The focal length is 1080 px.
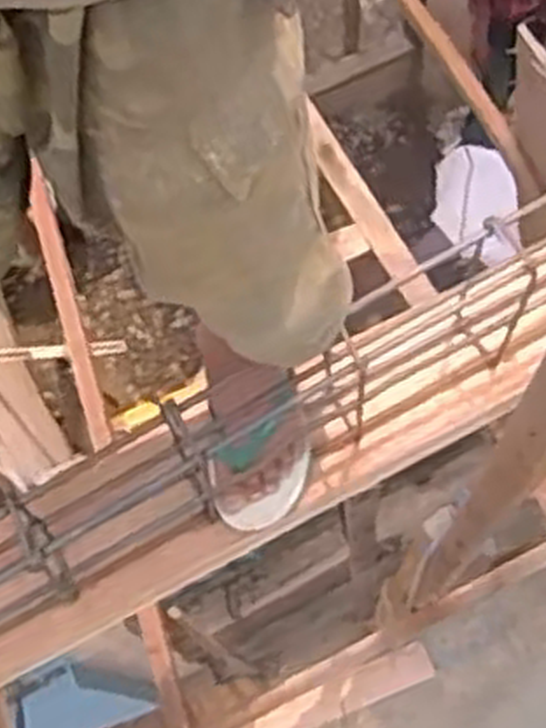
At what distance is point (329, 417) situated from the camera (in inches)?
46.27

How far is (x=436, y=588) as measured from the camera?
5.947 ft

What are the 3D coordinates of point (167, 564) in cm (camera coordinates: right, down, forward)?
(-10.8, 20.7, 113.9)

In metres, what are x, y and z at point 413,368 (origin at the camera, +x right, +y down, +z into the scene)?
(0.163, 0.005, 1.230)

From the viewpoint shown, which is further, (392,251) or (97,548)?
(392,251)

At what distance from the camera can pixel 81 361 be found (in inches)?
98.98

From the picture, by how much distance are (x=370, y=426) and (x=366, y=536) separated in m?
1.75

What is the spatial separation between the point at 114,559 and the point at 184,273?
50.3 centimetres

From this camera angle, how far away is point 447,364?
121.4cm

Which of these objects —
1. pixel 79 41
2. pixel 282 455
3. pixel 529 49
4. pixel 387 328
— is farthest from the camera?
pixel 529 49

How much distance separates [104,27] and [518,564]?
7.066ft

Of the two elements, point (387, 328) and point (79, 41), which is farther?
point (387, 328)

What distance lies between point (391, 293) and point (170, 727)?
1311 mm

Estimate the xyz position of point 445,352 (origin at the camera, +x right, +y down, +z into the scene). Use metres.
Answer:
(0.198, -0.013, 1.222)

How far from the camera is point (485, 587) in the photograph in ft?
7.82

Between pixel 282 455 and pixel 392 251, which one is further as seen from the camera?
pixel 392 251

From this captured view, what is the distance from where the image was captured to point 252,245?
712mm

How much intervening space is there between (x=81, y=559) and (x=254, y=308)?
470mm

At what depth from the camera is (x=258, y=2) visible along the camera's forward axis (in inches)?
21.87

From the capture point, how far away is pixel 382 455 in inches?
45.59

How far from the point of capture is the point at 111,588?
113.7 cm

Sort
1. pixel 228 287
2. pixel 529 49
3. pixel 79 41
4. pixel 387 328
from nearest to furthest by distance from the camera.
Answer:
pixel 79 41 < pixel 228 287 < pixel 387 328 < pixel 529 49

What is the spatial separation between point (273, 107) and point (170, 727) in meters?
1.86
